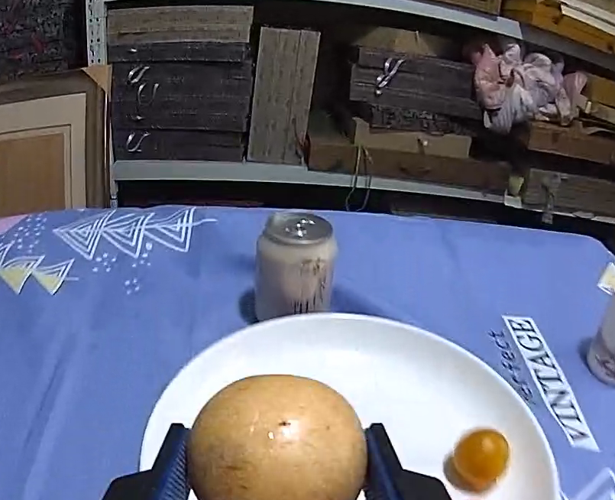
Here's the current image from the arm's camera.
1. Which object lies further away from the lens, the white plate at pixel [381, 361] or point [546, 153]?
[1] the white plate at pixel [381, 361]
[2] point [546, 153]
2
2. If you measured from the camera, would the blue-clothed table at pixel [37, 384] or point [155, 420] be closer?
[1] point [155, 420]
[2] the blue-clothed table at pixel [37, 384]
1
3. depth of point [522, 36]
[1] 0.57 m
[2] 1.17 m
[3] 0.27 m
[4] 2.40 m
2
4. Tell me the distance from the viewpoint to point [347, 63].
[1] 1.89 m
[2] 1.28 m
2
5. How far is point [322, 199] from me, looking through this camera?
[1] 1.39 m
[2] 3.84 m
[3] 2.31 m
1
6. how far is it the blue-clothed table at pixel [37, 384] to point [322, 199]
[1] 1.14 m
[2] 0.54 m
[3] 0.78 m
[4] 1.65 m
1
